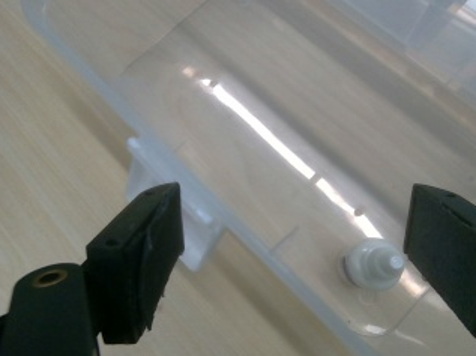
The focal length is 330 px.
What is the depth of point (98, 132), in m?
0.279
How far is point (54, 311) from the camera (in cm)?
5.5
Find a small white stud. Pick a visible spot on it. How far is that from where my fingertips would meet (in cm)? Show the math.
Where the fingertips would meet: pixel (289, 199), depth ≈ 11.2 cm
Small white stud: pixel (374, 265), depth ≈ 23.9 cm
Forward = object depth - fingertip depth = 23.9 - 11.2 = 12.7 cm
Right of the fingertips ≈ 7.3 cm
Down from the fingertips ≈ 5.6 cm
Total distance = sqrt(forward^2 + right^2 + down^2) = sqrt(12.7^2 + 7.3^2 + 5.6^2) = 15.7 cm
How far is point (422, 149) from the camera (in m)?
0.261
